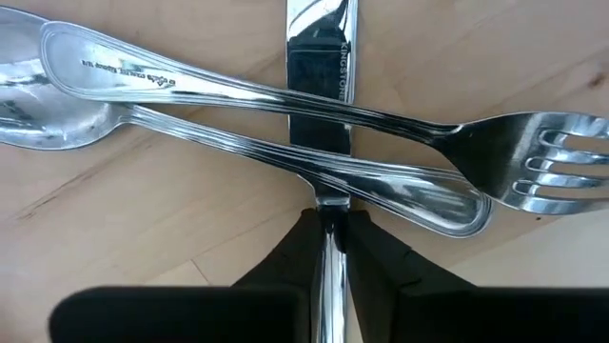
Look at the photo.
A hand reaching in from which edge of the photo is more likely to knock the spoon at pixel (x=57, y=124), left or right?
left
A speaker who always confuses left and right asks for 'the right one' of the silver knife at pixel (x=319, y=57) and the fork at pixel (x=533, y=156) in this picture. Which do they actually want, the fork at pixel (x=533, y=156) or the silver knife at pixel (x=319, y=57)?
the silver knife
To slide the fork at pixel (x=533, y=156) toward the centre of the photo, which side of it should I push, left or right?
right
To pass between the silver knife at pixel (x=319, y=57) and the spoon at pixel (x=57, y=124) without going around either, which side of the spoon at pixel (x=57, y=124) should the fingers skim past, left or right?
right
